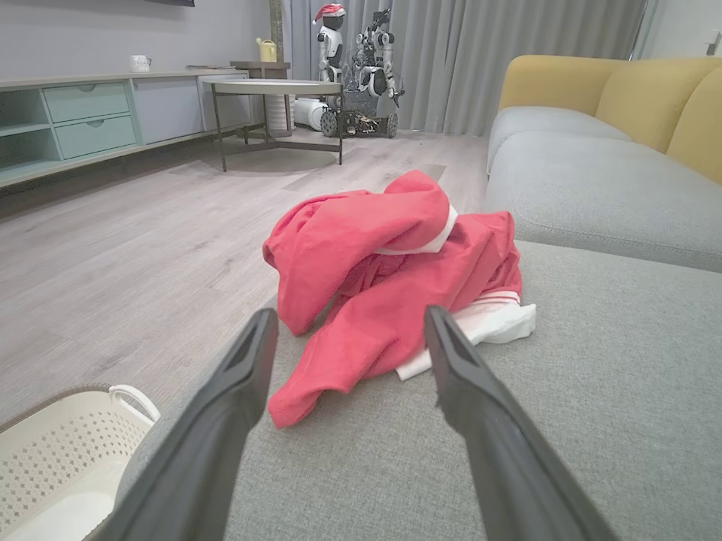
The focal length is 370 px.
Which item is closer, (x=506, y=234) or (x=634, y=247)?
(x=506, y=234)

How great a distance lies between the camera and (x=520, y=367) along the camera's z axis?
10.91 inches

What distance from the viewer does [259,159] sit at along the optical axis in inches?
93.87

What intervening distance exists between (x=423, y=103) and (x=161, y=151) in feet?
7.919

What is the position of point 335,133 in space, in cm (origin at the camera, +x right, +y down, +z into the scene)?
(-22.3, -117.4, 318.6)

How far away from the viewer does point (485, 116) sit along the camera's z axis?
11.566 feet

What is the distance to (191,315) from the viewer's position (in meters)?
0.930

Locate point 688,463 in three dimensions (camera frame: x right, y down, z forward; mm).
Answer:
(196, 116, 211)

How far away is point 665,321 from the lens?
0.326 meters

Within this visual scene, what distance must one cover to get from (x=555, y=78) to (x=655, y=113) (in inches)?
45.92

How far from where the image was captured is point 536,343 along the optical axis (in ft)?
0.982

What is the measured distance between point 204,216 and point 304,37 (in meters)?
2.881

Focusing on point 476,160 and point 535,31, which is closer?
point 476,160

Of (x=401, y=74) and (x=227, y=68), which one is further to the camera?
(x=401, y=74)

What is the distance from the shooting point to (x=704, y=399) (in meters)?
0.250

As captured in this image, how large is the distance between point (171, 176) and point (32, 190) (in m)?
0.662

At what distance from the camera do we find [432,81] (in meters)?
3.530
